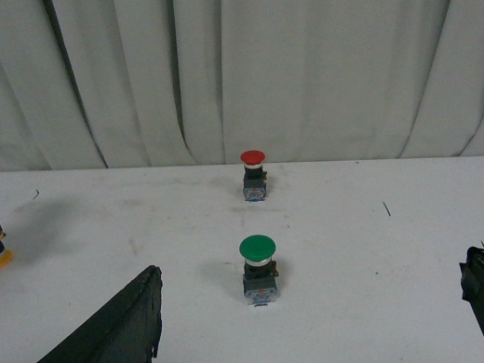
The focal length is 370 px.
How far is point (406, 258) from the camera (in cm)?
47.9
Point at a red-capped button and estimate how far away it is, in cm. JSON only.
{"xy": [252, 156], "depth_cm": 57.2}
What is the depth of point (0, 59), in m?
0.58
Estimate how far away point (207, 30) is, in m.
0.56
